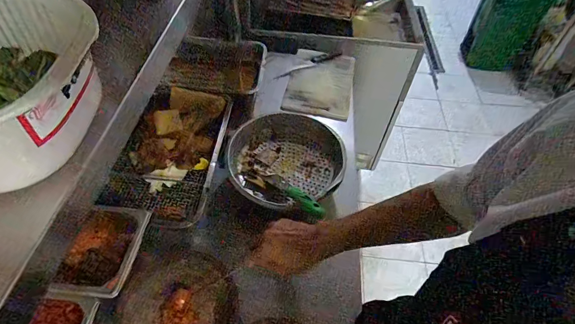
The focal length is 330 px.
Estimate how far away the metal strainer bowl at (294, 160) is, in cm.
73.1
